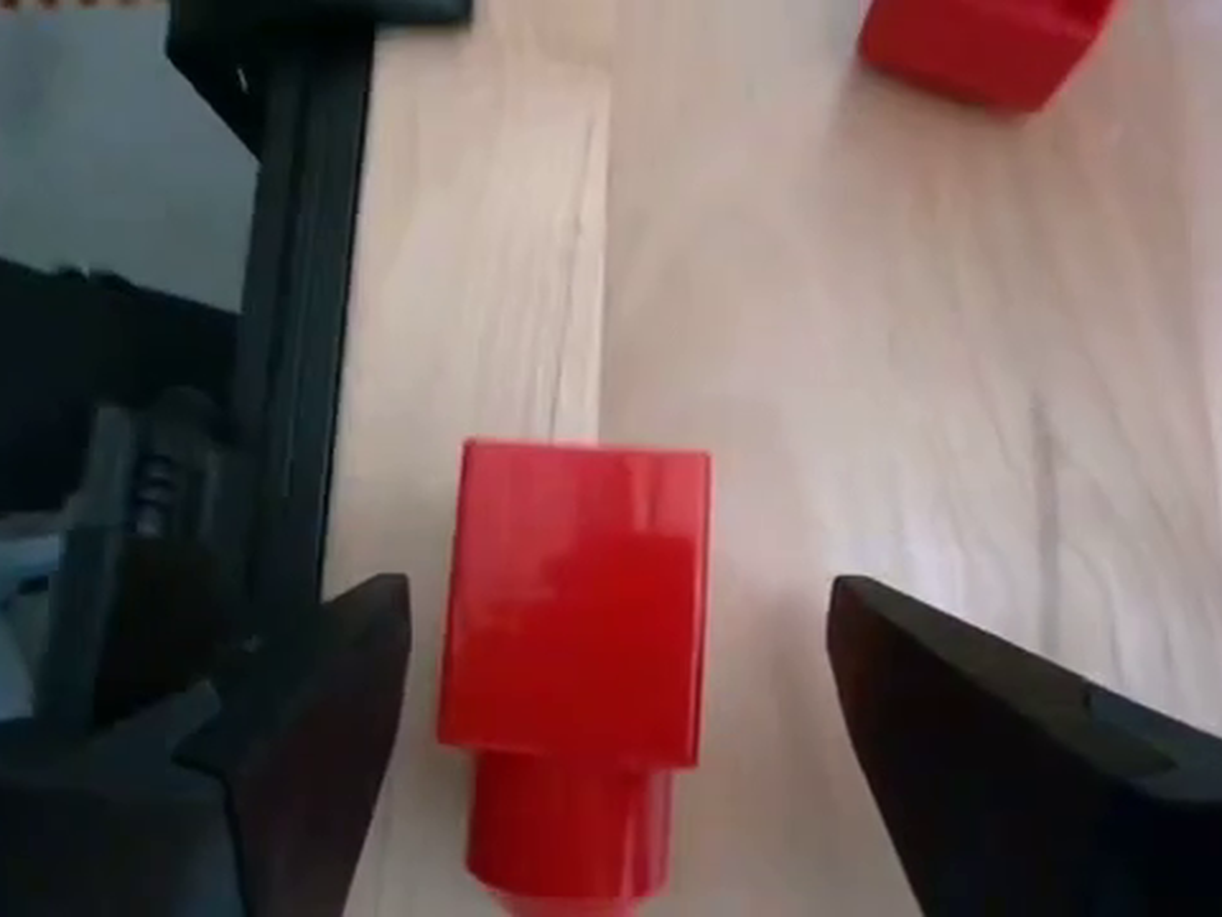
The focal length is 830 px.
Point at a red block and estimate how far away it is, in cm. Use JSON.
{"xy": [576, 648], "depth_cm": 9.5}
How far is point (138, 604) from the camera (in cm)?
10.0
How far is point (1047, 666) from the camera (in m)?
0.08
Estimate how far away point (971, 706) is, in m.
0.07
